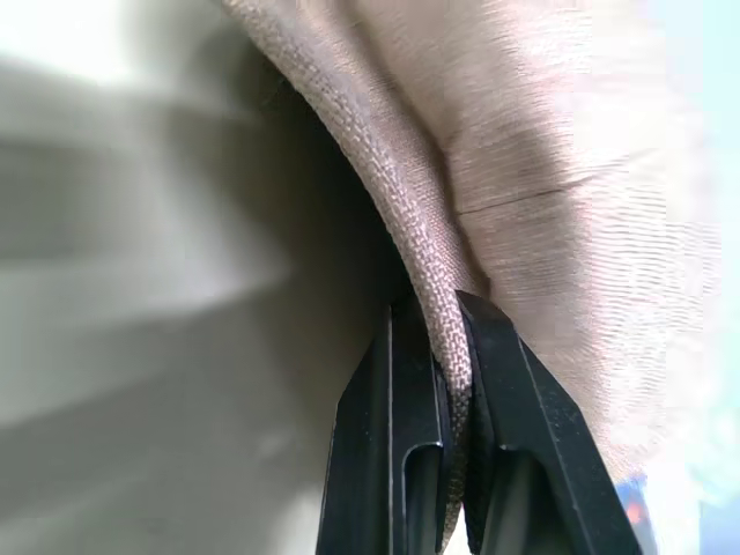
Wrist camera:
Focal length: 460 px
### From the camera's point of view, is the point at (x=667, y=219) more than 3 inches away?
Yes

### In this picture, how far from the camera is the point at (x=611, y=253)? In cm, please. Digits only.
9.3

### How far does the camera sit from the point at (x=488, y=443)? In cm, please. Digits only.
6.1

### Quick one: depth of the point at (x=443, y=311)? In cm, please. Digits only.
6.9

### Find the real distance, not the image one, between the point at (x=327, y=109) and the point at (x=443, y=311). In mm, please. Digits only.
34

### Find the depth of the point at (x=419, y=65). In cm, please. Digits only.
9.2

